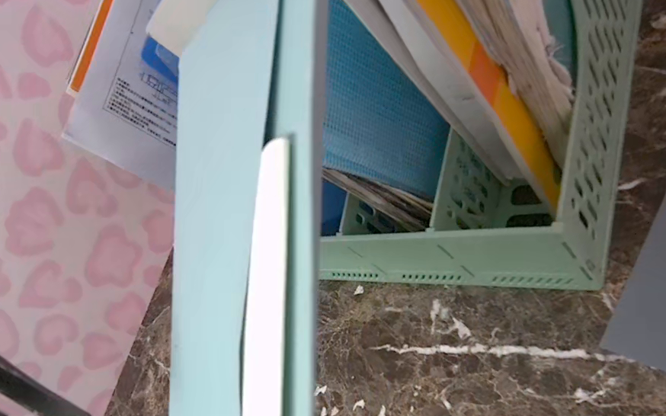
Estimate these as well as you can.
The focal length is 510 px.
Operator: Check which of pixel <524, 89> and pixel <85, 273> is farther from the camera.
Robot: pixel <85, 273>
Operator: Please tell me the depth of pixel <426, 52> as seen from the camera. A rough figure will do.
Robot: 325 millimeters
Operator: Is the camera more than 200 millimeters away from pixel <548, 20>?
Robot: yes
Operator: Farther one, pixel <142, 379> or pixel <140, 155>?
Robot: pixel <142, 379>
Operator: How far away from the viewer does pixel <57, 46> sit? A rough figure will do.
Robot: 666 millimeters
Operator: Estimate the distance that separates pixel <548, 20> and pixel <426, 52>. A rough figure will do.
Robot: 66 millimeters
